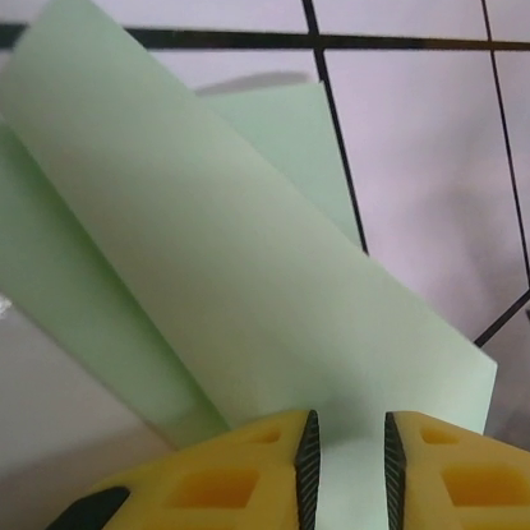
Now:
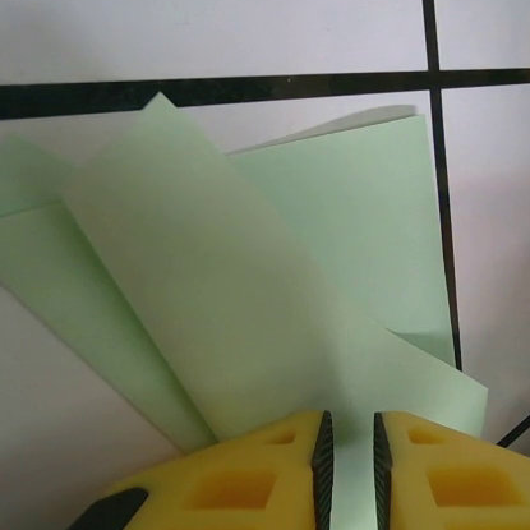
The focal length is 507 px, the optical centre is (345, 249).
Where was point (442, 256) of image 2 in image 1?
[347, 205]
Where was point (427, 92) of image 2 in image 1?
[311, 53]
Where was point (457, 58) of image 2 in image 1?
[335, 19]
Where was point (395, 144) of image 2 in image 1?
[286, 99]
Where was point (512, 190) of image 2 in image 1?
[407, 147]
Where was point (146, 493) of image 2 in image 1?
on the gripper
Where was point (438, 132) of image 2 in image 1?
[327, 90]
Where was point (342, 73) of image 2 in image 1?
[226, 31]
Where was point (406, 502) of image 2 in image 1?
on the gripper
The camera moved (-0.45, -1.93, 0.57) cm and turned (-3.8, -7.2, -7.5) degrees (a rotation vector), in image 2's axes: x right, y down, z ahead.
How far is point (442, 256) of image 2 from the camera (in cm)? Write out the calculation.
Match in image 1: (347, 205)
Lens distortion: small
Without the rotation = (347, 205) rotated by (3.8, 7.2, 7.5) degrees = (419, 175)
Shift in y = 175 − 256 = -81 px
Pixels from centre = 175 − 249 = -74 px
Depth = (focal length × move down − pixels from centre × move ahead) / shift = (507 × (-1.93) − (-74) × 0.57) / (-81) = (-978.51 − (-42.18)) / (-81) = -936.33 / (-81) = 11.6 cm
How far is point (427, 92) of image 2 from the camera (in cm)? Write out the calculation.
Match in image 1: (311, 53)
Lens distortion: small
Without the rotation = (311, 53) rotated by (3.8, 7.2, 7.5) degrees = (404, 14)
Shift in y = 14 − 92 = -78 px
Pixels from centre = 14 − 249 = -235 px
Depth = (focal length × move down − pixels from centre × move ahead) / shift = (507 × (-1.93) − (-235) × 0.57) / (-78) = (-978.51 − (-133.95)) / (-78) = -844.56 / (-78) = 10.8 cm
